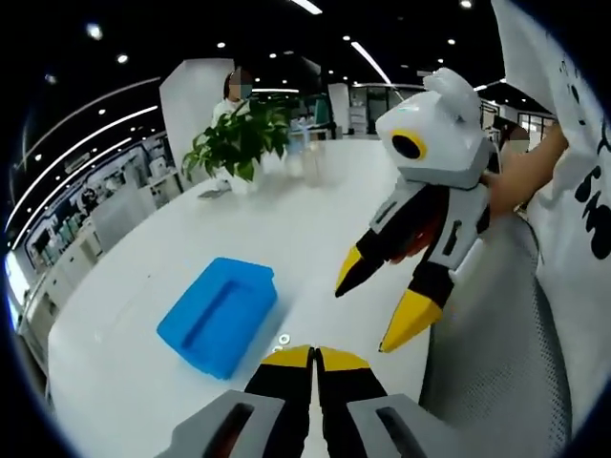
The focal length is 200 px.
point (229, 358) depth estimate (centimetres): 20.1
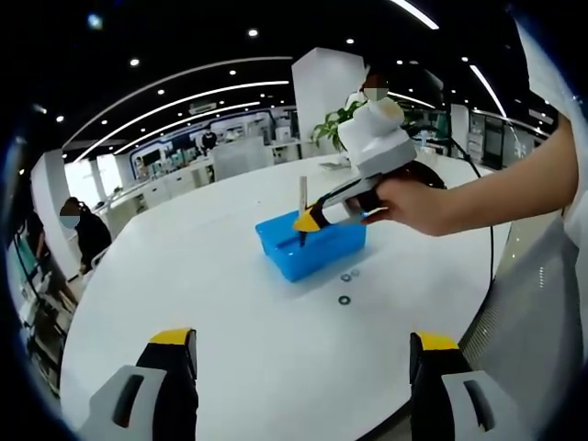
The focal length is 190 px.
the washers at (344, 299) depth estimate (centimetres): 24.7
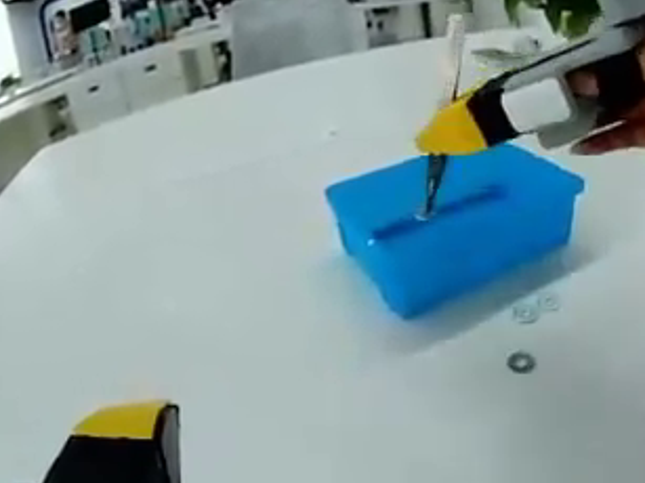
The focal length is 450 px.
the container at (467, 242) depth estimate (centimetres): 26.8
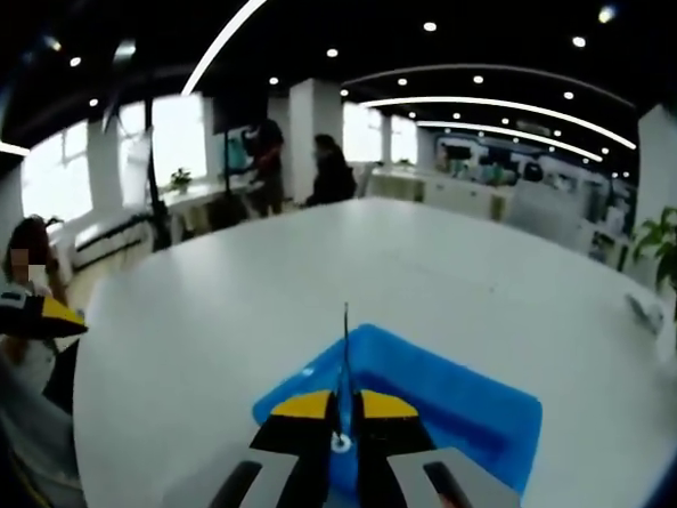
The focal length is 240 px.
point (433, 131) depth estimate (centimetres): 515.8
